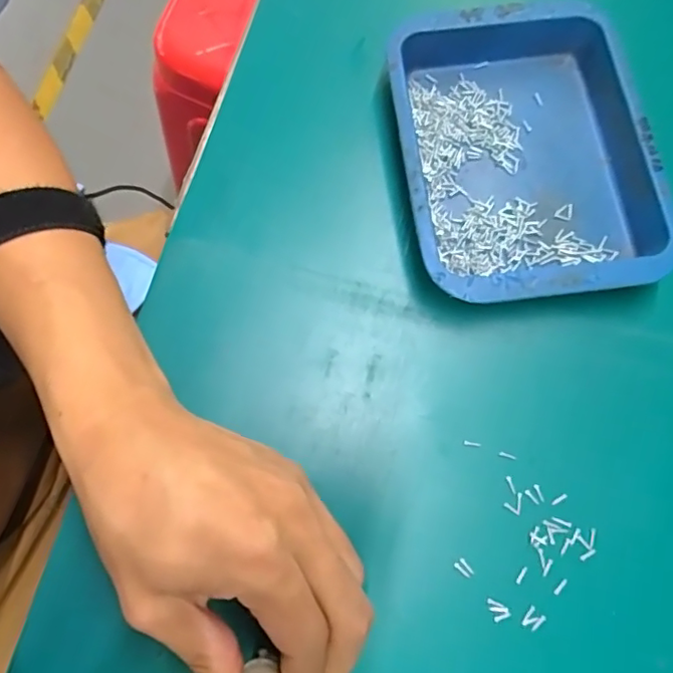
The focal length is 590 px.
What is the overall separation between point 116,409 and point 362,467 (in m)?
0.109

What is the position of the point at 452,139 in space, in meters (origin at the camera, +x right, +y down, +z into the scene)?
(0.060, -0.102, 0.298)

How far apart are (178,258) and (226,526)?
13.9 cm

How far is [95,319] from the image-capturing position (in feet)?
0.778

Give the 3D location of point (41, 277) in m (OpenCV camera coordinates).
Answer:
(-0.120, -0.024, 0.235)

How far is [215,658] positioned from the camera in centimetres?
21.0

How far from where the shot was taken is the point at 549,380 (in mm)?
273

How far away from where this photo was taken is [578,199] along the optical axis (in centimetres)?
29.0

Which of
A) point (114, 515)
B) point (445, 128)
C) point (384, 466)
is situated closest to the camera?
point (114, 515)

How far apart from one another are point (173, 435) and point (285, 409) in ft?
0.206

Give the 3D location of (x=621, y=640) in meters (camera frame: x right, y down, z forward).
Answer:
(0.117, 0.125, 0.250)

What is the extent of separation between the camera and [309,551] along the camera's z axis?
20.9 centimetres

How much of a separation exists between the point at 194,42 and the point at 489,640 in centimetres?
62.6

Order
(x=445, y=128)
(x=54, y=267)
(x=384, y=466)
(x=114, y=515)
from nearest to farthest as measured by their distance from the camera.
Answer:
(x=114, y=515)
(x=54, y=267)
(x=384, y=466)
(x=445, y=128)

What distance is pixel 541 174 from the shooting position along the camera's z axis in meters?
0.294

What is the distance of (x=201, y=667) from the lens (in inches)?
8.30

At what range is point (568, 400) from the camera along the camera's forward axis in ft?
0.895

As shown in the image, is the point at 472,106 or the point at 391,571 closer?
the point at 391,571

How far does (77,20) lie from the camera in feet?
3.737

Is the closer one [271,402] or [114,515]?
[114,515]

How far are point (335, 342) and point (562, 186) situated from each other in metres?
0.138

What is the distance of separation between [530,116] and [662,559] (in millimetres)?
219

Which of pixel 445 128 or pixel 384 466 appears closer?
pixel 384 466
